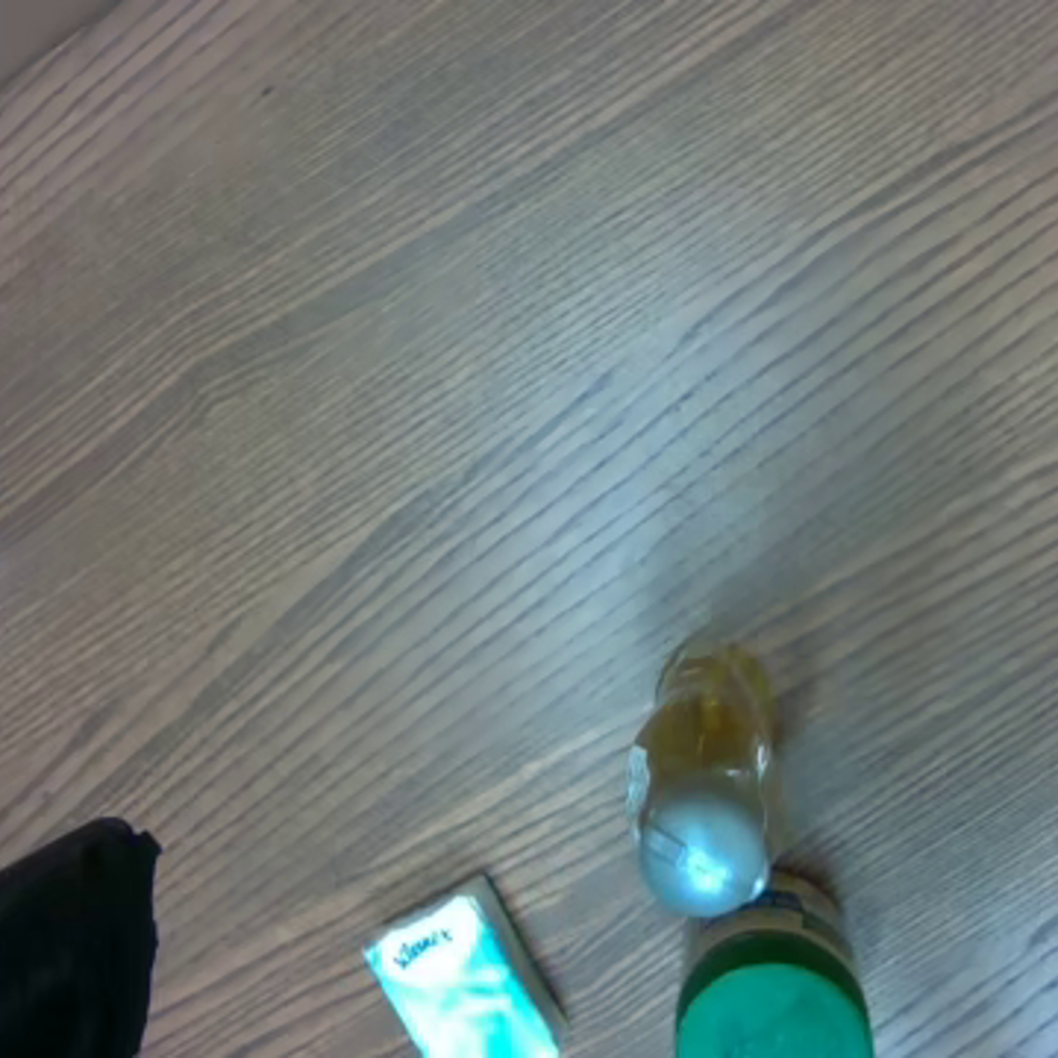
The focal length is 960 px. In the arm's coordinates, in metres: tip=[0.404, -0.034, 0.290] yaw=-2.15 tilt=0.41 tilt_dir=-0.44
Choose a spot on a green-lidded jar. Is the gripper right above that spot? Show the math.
Green-lidded jar: pixel (771, 1003)
Going straight down, the gripper lands at: (702, 596)
Error right in the picture ≈ 0.025 m
Error up in the picture ≈ -0.124 m
Picture right, in the arm's axes = (cos(yaw), sin(yaw)) = (cos(-2.15), sin(-2.15)) = (-0.547, -0.837)
Picture up, in the arm's axes = (-sin(yaw), cos(yaw)) = (0.837, -0.547)
Move = error right · picture right + error up · picture up = 0.025 · (-0.547, -0.837) + (-0.124) · (0.837, -0.547) = (-0.117, 0.047) m
New position = tip + move = (0.404, -0.034) + (-0.117, 0.047) = (0.287, 0.013) m
Length of the move = √((-0.117)² + 0.047²) = 0.126 m
Lined up (within 0.02 m)? 0.126 ≥ 0.02, so no
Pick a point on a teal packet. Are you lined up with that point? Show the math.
Teal packet: pixel (451, 965)
Going straight down, the gripper lands at: (702, 596)
Error right in the picture ≈ -0.098 m
Error up in the picture ≈ -0.146 m
Picture right, in the arm's axes = (cos(yaw), sin(yaw)) = (cos(-2.15), sin(-2.15)) = (-0.547, -0.837)
Picture up, in the arm's axes = (-sin(yaw), cos(yaw)) = (0.837, -0.547)
Move = error right · picture right + error up · picture up = -0.098 · (-0.547, -0.837) + (-0.146) · (0.837, -0.547) = (-0.069, 0.162) m
New position = tip + move = (0.404, -0.034) + (-0.069, 0.162) = (0.335, 0.128) m
Length of the move = √((-0.069)² + 0.162²) = 0.176 m
Lined up (within 0.02 m)? 0.176 ≥ 0.02, so no
